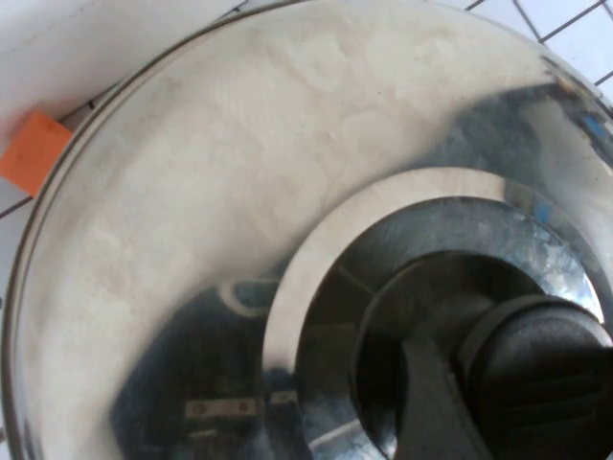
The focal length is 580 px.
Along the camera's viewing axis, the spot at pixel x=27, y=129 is 0.257m out.
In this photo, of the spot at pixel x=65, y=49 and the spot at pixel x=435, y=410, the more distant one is the spot at pixel x=65, y=49.
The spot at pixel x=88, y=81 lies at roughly 0.272m from the camera.
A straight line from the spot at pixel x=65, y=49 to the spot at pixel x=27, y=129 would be 0.040m long.
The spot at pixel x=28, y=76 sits 0.242m from the camera.
